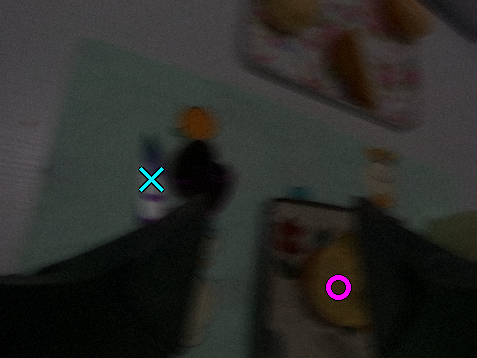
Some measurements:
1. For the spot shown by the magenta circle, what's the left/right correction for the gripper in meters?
Right: 0.050 m.
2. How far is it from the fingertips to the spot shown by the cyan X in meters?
0.198 m.
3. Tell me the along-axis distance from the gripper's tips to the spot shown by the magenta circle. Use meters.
0.057 m.
